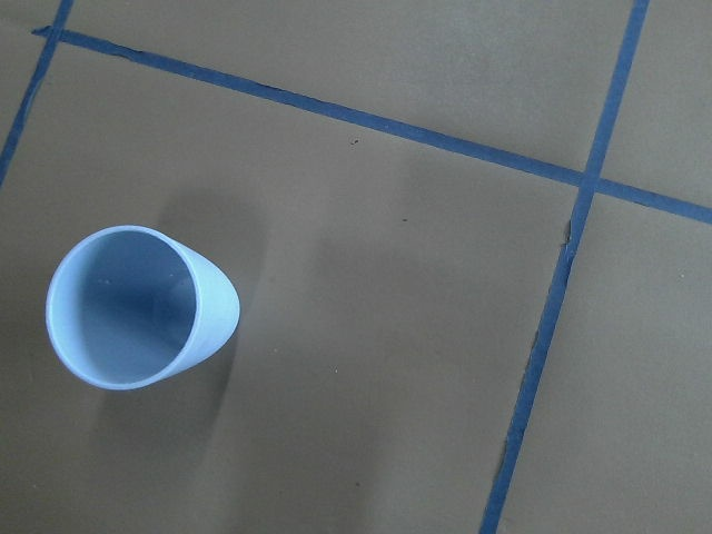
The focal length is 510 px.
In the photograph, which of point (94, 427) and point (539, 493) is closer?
point (539, 493)

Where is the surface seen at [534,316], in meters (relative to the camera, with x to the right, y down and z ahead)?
(0.115, 0.033, 0.334)

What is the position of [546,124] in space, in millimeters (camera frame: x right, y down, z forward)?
(127, -95, 346)

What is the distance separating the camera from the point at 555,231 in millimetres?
338

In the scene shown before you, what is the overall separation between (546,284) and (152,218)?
270mm

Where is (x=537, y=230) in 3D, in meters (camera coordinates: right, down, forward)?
(0.119, -0.023, 0.339)

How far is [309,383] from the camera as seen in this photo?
339 millimetres

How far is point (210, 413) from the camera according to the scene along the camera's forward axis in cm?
34.1

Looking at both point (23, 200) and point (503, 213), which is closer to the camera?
point (503, 213)

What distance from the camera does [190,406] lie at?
343mm

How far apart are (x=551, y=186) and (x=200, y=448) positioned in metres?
0.290

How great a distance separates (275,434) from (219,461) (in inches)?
1.61

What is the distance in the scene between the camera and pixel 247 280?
1.144 ft

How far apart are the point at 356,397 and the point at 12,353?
0.240 metres

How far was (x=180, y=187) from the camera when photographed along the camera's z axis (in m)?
0.359

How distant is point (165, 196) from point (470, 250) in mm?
213

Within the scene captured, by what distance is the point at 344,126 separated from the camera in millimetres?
355

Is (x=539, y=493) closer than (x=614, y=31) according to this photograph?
Yes

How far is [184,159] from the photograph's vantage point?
0.361 meters

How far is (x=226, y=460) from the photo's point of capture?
338mm

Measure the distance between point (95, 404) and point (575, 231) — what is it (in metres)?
0.341
